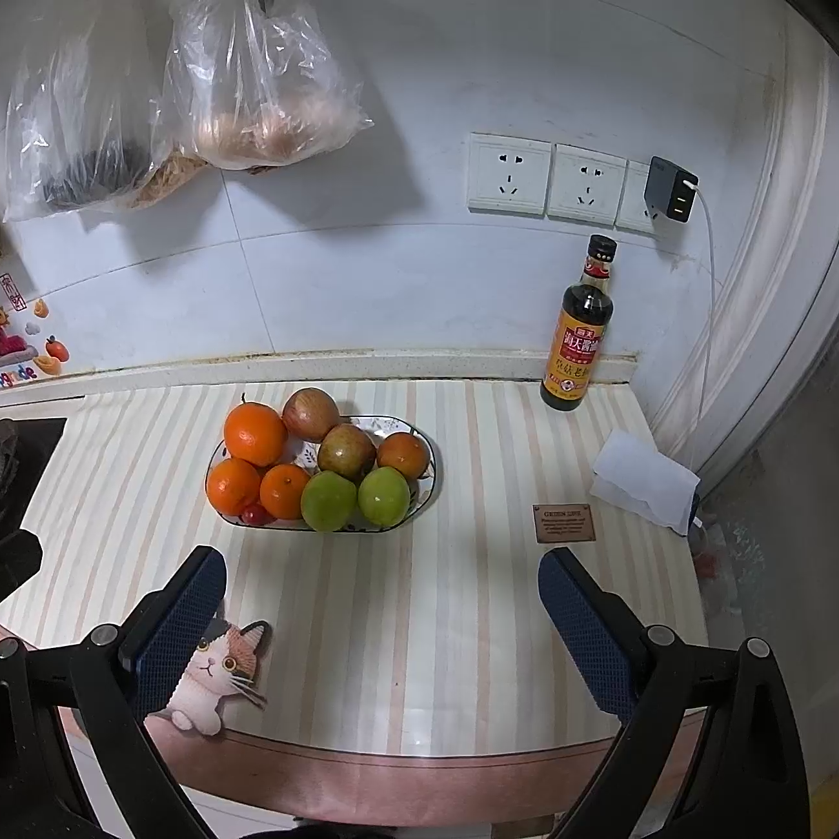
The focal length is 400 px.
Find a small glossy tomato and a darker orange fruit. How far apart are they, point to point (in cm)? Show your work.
Small glossy tomato: pixel (255, 514), depth ≈ 42.4 cm
Darker orange fruit: pixel (402, 453), depth ≈ 44.0 cm
Difference across the image ≈ 17.6 cm
Depth difference = 44.0 − 42.4 = 1.6 cm
Straight-line distance = √(difference across the image² + depth difference²) = √(17.6² + 1.6²) = 17.7 cm
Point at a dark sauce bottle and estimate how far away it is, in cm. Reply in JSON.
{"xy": [580, 336], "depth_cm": 43.2}
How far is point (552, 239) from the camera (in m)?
0.40
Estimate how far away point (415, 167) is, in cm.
35.3
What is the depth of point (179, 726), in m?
0.31
